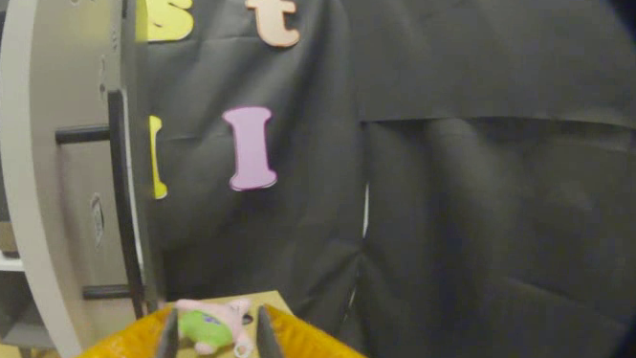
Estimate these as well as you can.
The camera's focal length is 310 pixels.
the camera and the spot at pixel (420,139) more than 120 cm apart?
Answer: No.
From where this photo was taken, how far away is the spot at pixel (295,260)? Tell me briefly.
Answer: The spot at pixel (295,260) appears at a camera distance of 106.9 cm.
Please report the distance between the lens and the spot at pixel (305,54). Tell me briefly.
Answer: The spot at pixel (305,54) lies at roughly 96.4 cm from the camera.
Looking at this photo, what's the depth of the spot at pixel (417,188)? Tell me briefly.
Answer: From the lens, the spot at pixel (417,188) is about 86.0 cm away.
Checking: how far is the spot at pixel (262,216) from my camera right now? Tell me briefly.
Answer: The depth of the spot at pixel (262,216) is 100.1 cm.
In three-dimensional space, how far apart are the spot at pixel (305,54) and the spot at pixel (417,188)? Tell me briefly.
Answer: Between the spot at pixel (305,54) and the spot at pixel (417,188), the distance is 59.8 cm.
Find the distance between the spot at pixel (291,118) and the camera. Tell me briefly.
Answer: The range from the camera to the spot at pixel (291,118) is 98.8 cm.
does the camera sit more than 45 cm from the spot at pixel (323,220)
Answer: Yes.
